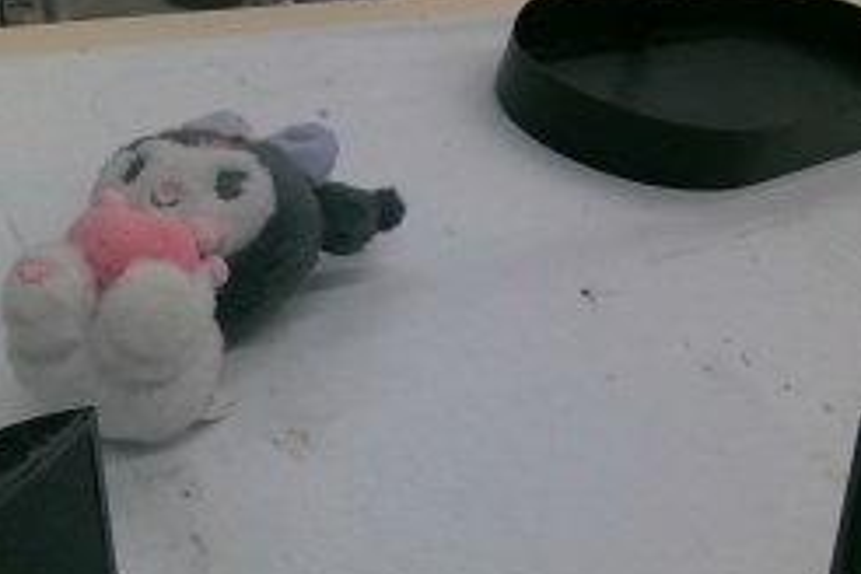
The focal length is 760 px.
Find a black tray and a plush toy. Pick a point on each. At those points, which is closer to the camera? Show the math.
Black tray: pixel (691, 85), depth ≈ 43.4 cm
Plush toy: pixel (110, 288), depth ≈ 17.3 cm
Depths: 17.3 < 43.4
Answer: plush toy
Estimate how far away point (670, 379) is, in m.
0.252
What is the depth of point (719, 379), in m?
0.255
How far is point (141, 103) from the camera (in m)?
0.335
